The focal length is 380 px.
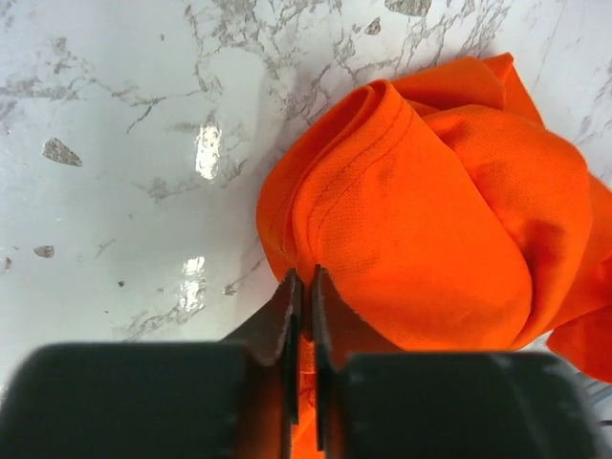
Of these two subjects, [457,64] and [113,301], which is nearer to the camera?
[113,301]

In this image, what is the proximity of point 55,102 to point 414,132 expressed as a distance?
124 millimetres

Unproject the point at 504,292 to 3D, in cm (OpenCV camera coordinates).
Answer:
(10.6, 3.3, 20.3)

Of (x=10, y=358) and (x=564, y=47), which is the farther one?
(x=564, y=47)

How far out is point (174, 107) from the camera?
0.420 feet

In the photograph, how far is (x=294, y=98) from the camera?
149 mm

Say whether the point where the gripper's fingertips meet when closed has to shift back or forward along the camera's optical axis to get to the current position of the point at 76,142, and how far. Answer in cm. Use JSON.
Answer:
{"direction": "back", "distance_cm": 3.2}

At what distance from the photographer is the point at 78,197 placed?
0.404ft

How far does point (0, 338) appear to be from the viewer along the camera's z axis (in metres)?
0.127

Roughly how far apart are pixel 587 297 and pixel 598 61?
6.54 inches

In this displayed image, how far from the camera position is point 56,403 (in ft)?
0.100

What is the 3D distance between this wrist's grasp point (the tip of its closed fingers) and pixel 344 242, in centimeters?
2.1

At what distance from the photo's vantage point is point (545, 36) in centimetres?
21.3

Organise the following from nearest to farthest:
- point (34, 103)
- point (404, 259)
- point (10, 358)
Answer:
point (34, 103) < point (10, 358) < point (404, 259)

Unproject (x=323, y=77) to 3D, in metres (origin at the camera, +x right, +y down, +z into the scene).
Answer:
(0.005, -0.062, 0.152)

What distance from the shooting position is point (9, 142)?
109 mm

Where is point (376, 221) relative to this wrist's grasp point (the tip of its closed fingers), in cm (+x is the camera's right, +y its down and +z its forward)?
(2.9, -2.3, 0.7)

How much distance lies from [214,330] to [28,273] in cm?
7.5

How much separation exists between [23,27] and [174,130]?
47 mm

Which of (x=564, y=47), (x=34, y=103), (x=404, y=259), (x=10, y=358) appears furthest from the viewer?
(x=564, y=47)

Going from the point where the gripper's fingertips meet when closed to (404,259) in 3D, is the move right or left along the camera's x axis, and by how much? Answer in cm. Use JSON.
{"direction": "right", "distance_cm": 4.4}

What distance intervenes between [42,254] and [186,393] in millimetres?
122

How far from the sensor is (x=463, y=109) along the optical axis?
16.1 centimetres

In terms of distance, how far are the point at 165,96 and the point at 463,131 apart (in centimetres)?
11.9

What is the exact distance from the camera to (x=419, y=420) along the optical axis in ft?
0.097

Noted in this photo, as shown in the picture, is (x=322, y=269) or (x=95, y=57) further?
(x=322, y=269)

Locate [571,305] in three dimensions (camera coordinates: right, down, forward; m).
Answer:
(0.193, 0.055, 0.274)
